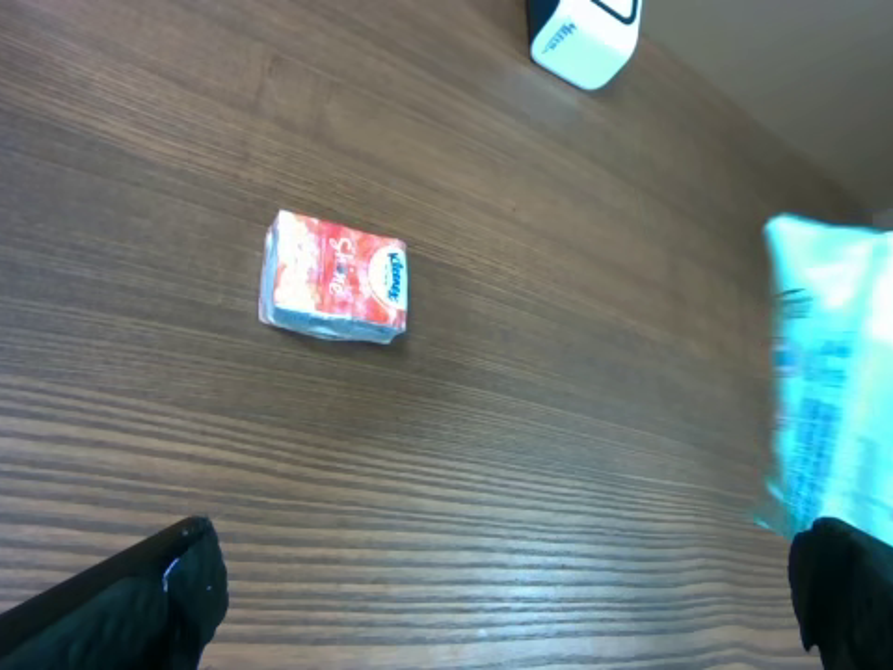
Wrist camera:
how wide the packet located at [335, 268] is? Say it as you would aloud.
Seven centimetres

